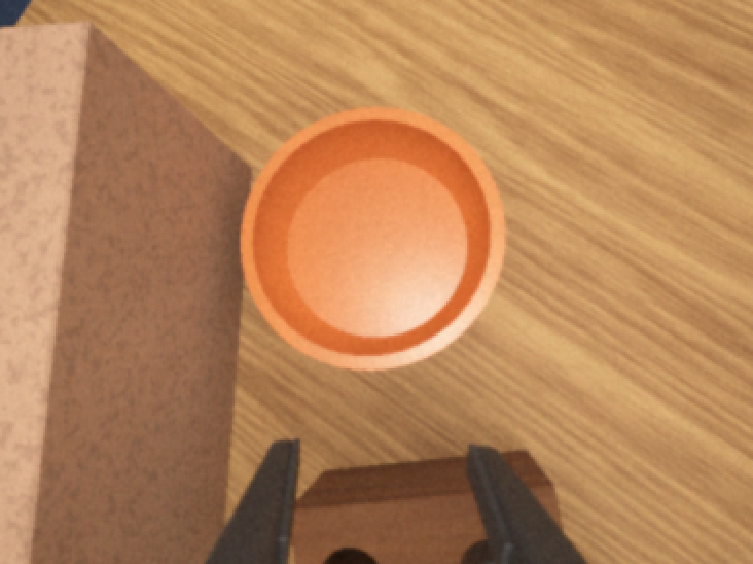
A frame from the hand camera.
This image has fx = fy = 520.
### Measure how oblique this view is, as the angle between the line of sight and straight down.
Around 9 deg

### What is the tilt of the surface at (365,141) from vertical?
Around 20 deg

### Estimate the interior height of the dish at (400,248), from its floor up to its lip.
Around 20 millimeters

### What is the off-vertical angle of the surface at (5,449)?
Around 90 deg

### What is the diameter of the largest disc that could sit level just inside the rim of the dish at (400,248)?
Around 80 millimeters

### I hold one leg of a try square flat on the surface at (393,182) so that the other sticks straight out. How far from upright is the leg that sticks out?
Around 0 deg

